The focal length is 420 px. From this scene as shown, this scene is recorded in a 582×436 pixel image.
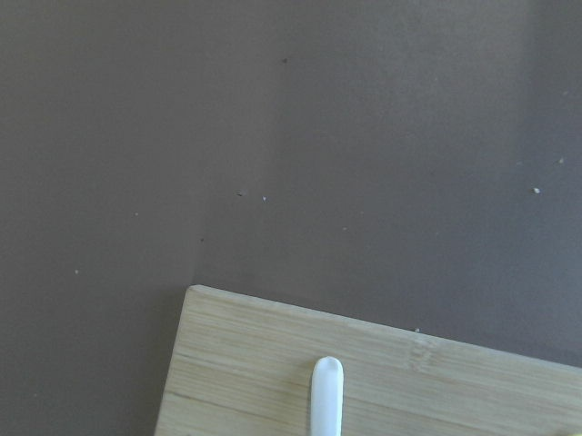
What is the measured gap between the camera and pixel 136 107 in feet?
0.965

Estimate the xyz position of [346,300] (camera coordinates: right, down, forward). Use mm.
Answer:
(34, 52, 262)

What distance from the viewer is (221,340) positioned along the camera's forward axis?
0.253 m

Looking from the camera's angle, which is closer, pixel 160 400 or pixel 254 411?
pixel 254 411

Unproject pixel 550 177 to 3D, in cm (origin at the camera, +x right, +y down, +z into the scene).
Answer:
(15.6, -2.4, 25.4)

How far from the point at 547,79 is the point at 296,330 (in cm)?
21.8

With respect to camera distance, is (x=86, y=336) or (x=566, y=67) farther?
(x=86, y=336)

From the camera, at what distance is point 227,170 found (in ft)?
0.922

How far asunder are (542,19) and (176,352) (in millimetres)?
308

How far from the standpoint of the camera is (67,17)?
0.309 metres

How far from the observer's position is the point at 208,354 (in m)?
0.252

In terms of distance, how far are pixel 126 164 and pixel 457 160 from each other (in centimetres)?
22.0

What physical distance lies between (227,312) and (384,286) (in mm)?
97

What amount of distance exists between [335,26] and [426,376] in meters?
0.226

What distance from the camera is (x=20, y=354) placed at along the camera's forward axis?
288 mm

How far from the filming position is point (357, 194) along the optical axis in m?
0.268

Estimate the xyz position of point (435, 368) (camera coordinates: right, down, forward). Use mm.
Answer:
(80, 85, 236)

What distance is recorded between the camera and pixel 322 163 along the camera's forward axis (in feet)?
0.896

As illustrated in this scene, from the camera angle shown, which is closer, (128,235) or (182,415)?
(182,415)

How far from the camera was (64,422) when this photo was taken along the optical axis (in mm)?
278

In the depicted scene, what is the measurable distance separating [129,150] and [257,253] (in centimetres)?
11.6

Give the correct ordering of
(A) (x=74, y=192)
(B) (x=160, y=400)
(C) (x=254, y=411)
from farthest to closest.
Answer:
(A) (x=74, y=192)
(B) (x=160, y=400)
(C) (x=254, y=411)

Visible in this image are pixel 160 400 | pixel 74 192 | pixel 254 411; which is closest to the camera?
pixel 254 411
